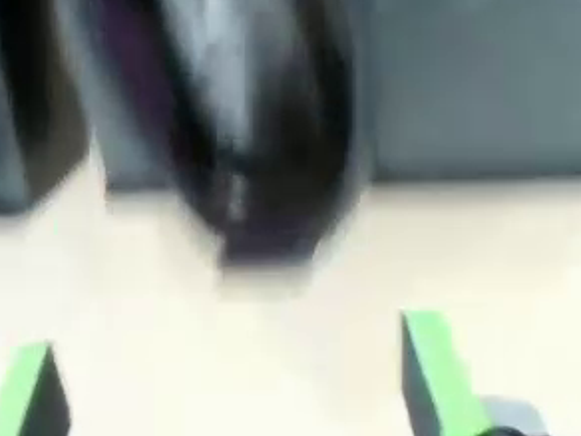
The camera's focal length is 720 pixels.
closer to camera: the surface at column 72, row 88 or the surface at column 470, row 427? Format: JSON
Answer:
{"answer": "surface at column 470, row 427"}
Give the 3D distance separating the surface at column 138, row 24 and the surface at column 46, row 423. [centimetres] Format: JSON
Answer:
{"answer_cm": 9.2}
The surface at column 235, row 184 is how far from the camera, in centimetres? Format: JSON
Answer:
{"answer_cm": 17.4}
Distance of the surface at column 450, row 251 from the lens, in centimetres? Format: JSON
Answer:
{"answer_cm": 34.4}
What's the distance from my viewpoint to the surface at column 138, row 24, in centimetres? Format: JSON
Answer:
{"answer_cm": 16.2}
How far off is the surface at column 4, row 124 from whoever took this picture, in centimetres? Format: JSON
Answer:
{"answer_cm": 28.1}
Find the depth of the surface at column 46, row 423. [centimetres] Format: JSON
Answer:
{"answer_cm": 14.0}
